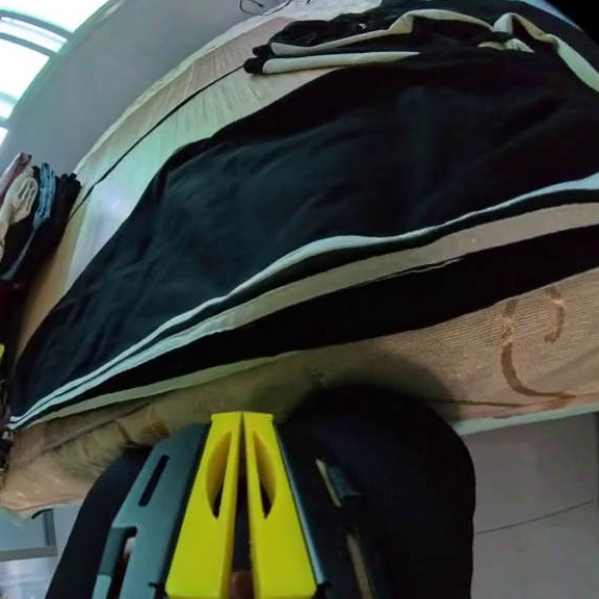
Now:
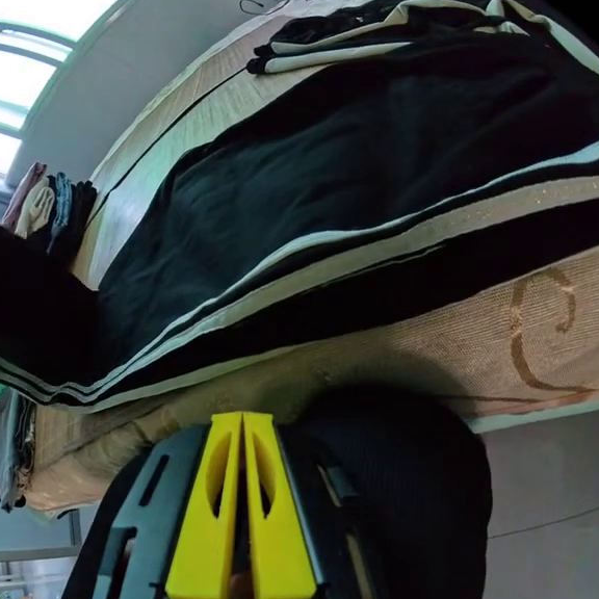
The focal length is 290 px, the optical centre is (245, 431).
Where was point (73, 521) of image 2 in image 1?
[47, 521]
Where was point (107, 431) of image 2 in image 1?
[88, 430]
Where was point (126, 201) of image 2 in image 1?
[111, 195]
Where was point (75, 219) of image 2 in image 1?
[57, 212]
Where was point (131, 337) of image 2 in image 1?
[117, 335]
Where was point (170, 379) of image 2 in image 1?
[166, 379]
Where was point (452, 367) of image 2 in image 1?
[445, 373]
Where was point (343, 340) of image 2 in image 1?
[342, 343]
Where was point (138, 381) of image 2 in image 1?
[129, 380]
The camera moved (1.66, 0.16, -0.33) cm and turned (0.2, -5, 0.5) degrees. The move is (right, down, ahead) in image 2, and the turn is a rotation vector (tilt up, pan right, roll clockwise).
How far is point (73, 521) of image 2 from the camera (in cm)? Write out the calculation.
In image 1: (47, 521)
Lens distortion: too large to triangulate
Estimated depth ≈ 222.5 cm
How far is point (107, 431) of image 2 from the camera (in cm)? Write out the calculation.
In image 1: (88, 430)
Lens distortion: too large to triangulate
Estimated depth ≈ 42.4 cm
